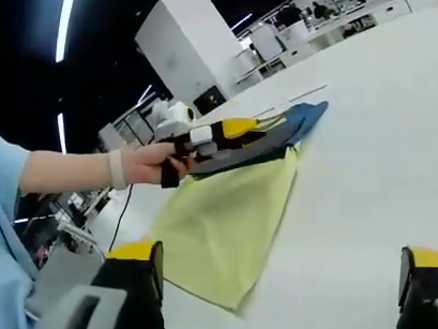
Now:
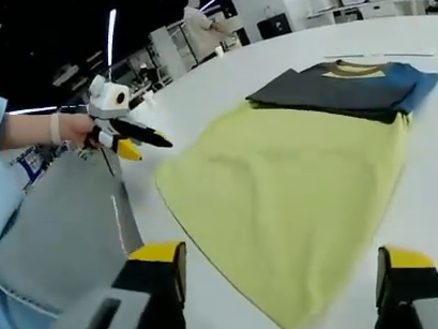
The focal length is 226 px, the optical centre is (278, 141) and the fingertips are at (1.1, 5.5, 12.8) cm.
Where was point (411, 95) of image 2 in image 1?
[300, 129]
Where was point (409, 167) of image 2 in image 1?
[298, 188]
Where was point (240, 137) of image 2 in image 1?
[189, 205]
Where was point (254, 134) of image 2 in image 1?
[198, 199]
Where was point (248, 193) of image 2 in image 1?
[200, 239]
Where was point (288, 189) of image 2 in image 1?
[223, 228]
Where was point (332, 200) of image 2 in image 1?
[248, 225]
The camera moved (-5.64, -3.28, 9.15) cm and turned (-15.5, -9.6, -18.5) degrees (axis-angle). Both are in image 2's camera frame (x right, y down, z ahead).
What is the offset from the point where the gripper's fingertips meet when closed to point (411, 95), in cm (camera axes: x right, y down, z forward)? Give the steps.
In image 1: (300, 129)
Lens distortion: too large to triangulate
Depth ≈ 25.5 cm
Right of the camera ≈ 17.4 cm
Down from the camera ≈ -6.0 cm
From the fingertips = (right, down, depth) - fingertips = (17.4, -6.0, 25.5) - (1.1, 5.5, 12.8) = (16.3, -11.5, 12.7) cm
Between the fingers? no
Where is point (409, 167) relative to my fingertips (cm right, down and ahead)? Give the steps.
In image 1: (298, 188)
Lens distortion: too large to triangulate
Depth ≈ 18.0 cm
Right of the camera ≈ 11.9 cm
Down from the camera ≈ 2.3 cm
From the fingertips = (right, down, depth) - fingertips = (11.9, 2.3, 18.0) - (1.1, 5.5, 12.8) = (10.8, -3.2, 5.2) cm
Between the fingers? no
